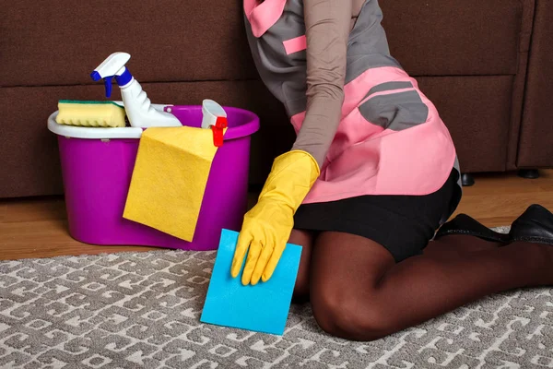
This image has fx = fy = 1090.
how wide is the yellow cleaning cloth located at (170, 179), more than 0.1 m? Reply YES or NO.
YES
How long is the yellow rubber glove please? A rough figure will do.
0.3 m
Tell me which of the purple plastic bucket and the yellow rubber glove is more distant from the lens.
The purple plastic bucket
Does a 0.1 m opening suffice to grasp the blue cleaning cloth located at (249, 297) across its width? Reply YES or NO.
NO
